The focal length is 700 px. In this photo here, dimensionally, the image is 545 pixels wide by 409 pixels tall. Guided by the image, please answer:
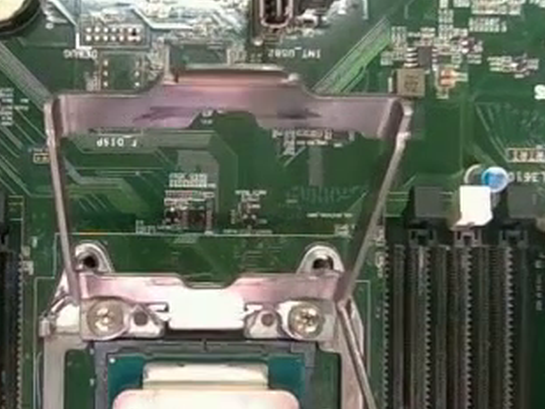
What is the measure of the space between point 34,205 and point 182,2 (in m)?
0.06

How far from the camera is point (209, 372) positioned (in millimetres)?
159

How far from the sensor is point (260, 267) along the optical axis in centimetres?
17.0

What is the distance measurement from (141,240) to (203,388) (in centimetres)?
3.7

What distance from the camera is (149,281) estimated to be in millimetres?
163

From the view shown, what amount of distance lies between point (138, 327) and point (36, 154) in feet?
0.16

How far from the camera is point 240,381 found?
0.16 m

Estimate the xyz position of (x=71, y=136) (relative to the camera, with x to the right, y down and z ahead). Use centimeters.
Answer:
(-4.9, -1.7, 16.5)

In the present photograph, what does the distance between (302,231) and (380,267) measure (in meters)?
0.02

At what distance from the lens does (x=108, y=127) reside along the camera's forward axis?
16.2 cm

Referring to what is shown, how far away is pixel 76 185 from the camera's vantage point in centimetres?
16.3

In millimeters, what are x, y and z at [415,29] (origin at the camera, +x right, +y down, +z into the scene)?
(34, -43, 178)

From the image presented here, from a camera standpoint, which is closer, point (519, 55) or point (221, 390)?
point (221, 390)

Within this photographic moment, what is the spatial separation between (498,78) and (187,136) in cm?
7.8

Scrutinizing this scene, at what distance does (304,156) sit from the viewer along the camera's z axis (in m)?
0.17

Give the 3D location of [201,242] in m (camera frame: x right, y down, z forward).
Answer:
(-0.017, 0.009, 0.168)

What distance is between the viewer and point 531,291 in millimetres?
174

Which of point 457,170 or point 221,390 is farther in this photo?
point 457,170

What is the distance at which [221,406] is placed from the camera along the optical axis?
0.514 feet
